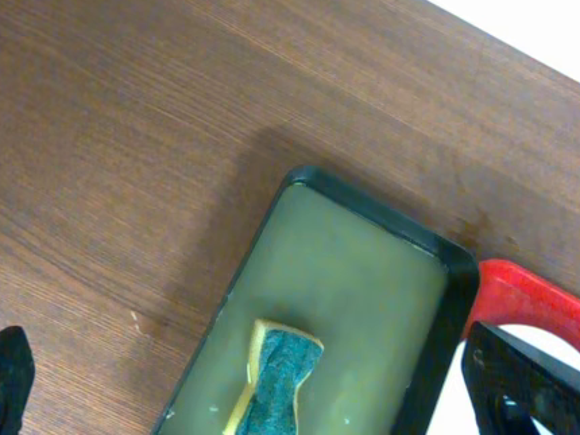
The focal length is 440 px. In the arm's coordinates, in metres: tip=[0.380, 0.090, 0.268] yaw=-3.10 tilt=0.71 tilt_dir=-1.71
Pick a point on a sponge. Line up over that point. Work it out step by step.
Sponge: pixel (286, 349)
Spot straight below the gripper: (196, 312)
Gap right in the picture ≈ 0.070 m
Gap up in the picture ≈ -0.027 m
Picture right, in the arm's axes = (cos(yaw), sin(yaw)) = (cos(-3.10), sin(-3.10)) = (-0.999, -0.042)
Picture up, in the arm's axes = (-sin(yaw), cos(yaw)) = (0.042, -0.999)
Move = gap right × picture right + gap up × picture up = 0.070 × (-0.999, -0.042) + (-0.027) × (0.042, -0.999) = (-0.071, 0.024) m
Goal = tip + move = (0.380, 0.090) + (-0.071, 0.024) = (0.309, 0.114) m
Length of the move = √((-0.071)² + 0.024²) = 0.075 m
Lined up already (within 0.02 m)? 0.075 ≥ 0.02, so no
